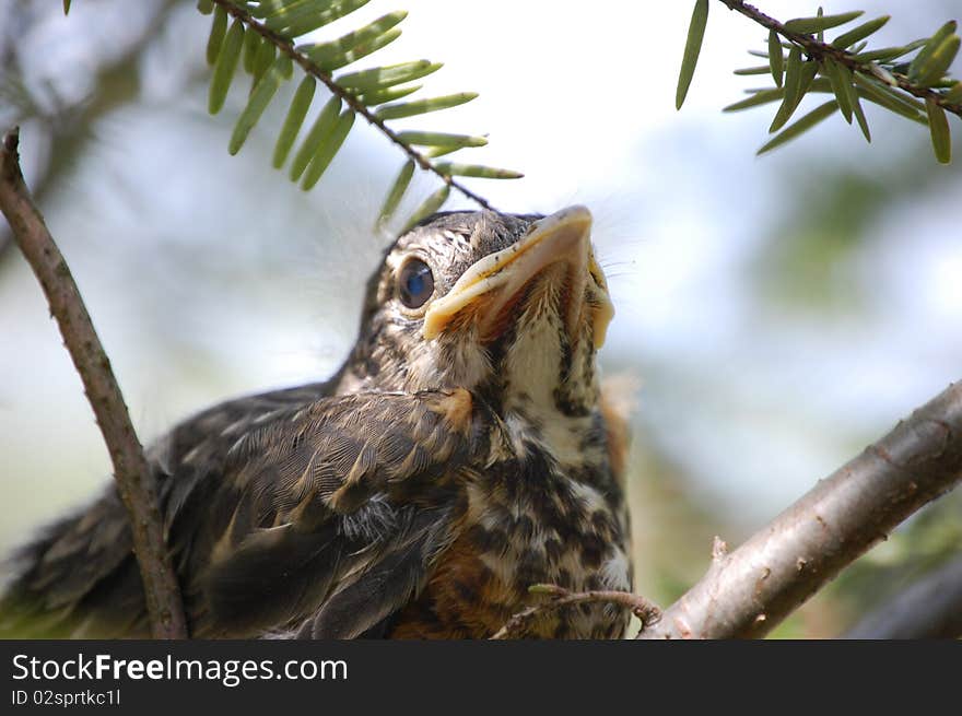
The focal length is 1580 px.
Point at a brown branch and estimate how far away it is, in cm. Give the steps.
Location: (572, 599)
Opposite edges: (497, 630), (655, 606)
Size in the image = sqrt((655 - 497)^2 + (630 - 606)^2) = 160 px
Actual size ≈ 2.3 cm
Depth = focal length * actual size / size in the image = 1580 * 2.3 / 160 = 22.7 cm
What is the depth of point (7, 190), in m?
0.24
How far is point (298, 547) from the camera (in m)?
0.28
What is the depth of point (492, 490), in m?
0.28
